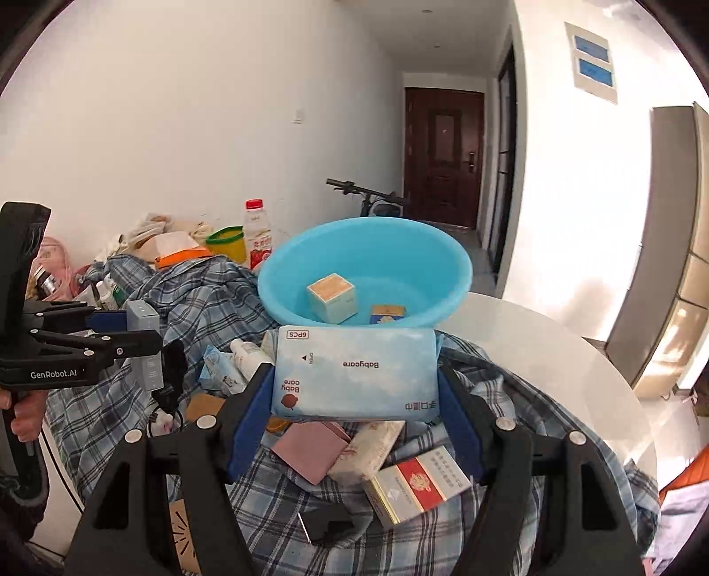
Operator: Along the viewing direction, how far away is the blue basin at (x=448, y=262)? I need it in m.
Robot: about 0.400 m
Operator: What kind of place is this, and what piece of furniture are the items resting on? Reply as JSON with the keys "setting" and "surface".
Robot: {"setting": "room in a home", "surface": "white table partly covered with a plaid cloth"}
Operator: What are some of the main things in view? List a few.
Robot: basin, soft pack, bottle, cloth, table, door, bicycle handlebars
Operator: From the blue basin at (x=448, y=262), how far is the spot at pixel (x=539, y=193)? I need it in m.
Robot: about 1.315 m
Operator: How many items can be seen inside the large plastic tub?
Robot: Two items
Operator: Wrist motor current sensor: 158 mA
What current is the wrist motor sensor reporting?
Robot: The wrist motor sensor is reporting 158 mA.
